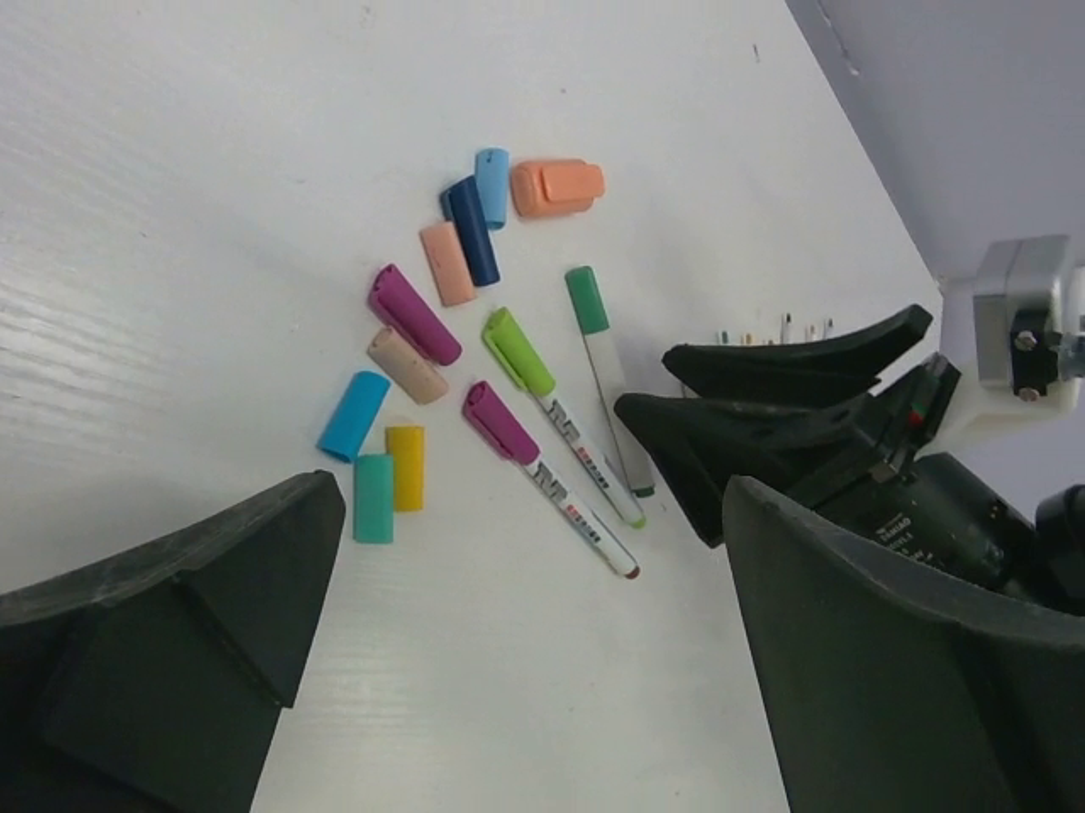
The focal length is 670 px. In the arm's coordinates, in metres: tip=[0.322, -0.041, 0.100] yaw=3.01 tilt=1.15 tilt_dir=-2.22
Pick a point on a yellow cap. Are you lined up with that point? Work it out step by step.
Yellow cap: pixel (404, 441)
Spot straight below the gripper: (316, 467)
Gap right in the image ≈ 0.029 m
Gap up in the image ≈ 0.008 m
Image right, in the arm's axes = (cos(yaw), sin(yaw)) = (cos(3.01), sin(3.01)) = (-0.991, 0.131)
Image up, in the arm's axes = (-sin(yaw), cos(yaw)) = (-0.131, -0.991)
Move = gap right × image right + gap up × image up = 0.029 × (-0.991, 0.131) + 0.008 × (-0.131, -0.991) = (-0.030, -0.004) m
Target = tip + move = (0.322, -0.041) + (-0.030, -0.004) = (0.292, -0.045) m
Length of the move = √((-0.030)² + (-0.004)²) = 0.030 m
Lined up (within 0.02 m)? 0.030 ≥ 0.02, so no
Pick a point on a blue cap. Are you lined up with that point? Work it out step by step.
Blue cap: pixel (360, 405)
Spot straight below the gripper: (316, 467)
Gap right in the image ≈ 0.012 m
Gap up in the image ≈ 0.020 m
Image right, in the arm's axes = (cos(yaw), sin(yaw)) = (cos(3.01), sin(3.01)) = (-0.991, 0.131)
Image up, in the arm's axes = (-sin(yaw), cos(yaw)) = (-0.131, -0.991)
Move = gap right × image right + gap up × image up = 0.012 × (-0.991, 0.131) + 0.020 × (-0.131, -0.991) = (-0.015, -0.018) m
Target = tip + move = (0.322, -0.041) + (-0.015, -0.018) = (0.307, -0.059) m
Length of the move = √((-0.015)² + (-0.018)²) = 0.023 m
Lined up (within 0.02 m)? 0.023 ≥ 0.02, so no
